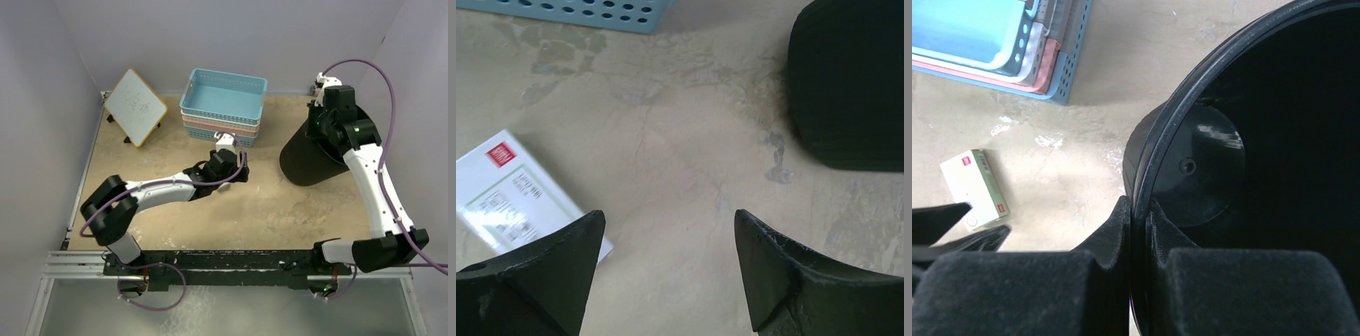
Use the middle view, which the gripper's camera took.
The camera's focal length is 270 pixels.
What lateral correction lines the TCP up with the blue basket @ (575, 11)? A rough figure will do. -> left: 8 cm
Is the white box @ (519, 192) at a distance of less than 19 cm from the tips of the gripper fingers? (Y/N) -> Y
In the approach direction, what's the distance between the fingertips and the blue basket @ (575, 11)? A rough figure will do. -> 16 cm
